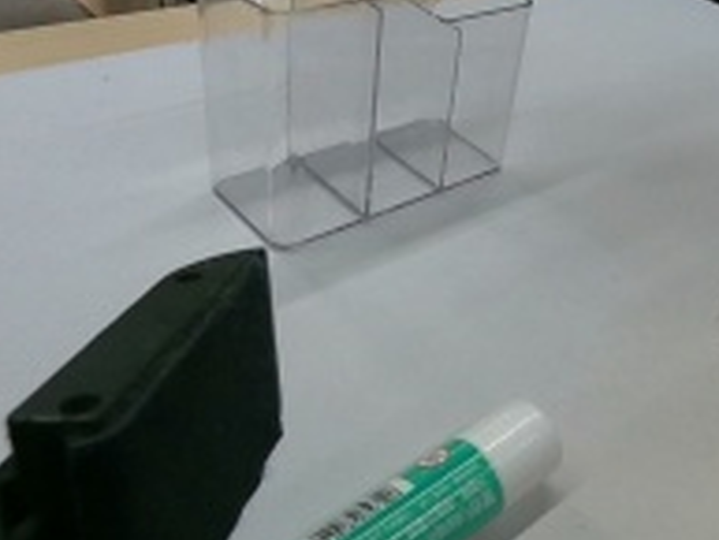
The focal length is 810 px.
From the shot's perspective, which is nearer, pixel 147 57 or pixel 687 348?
pixel 687 348

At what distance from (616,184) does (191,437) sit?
34.6 cm

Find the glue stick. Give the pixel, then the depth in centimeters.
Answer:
(393, 530), 21.1 centimeters

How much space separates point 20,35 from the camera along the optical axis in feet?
1.741

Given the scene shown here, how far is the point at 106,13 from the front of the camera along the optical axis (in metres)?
2.004

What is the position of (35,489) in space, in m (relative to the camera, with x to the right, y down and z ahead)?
(-0.026, 0.018, 0.072)

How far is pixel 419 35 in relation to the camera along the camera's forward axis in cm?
31.0

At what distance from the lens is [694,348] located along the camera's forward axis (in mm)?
299

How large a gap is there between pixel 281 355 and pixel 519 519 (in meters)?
0.100

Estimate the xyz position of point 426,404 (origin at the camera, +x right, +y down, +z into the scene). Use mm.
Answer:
(23, 45, 275)

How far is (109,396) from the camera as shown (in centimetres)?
7.2

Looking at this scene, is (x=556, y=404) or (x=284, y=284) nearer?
(x=556, y=404)

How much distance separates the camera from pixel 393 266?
13.10 inches

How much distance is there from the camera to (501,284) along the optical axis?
1.067ft

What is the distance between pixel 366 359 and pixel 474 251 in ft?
0.260

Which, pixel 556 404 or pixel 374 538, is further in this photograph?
pixel 556 404

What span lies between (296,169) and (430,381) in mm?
96

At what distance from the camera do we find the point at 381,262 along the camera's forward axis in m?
0.334
